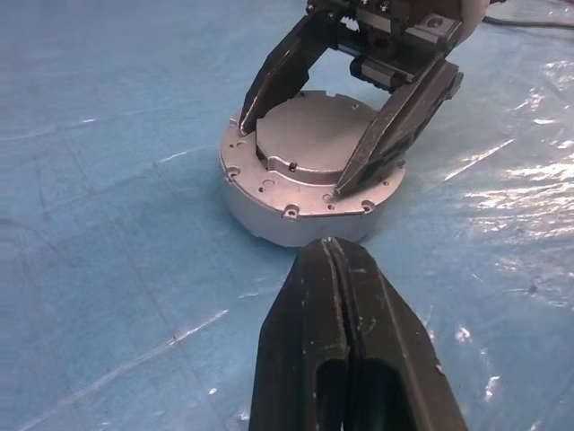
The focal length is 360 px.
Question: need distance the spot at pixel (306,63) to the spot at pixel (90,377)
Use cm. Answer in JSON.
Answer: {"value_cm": 17.8}

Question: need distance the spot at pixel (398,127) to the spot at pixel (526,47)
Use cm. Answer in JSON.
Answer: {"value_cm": 39.0}

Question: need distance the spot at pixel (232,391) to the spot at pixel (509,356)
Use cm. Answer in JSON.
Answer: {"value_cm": 12.3}

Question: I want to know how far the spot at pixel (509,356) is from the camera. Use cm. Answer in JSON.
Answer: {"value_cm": 15.8}

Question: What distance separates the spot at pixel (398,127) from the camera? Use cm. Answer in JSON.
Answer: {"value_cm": 15.0}

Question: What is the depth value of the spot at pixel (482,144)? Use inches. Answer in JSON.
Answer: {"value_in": 10.5}

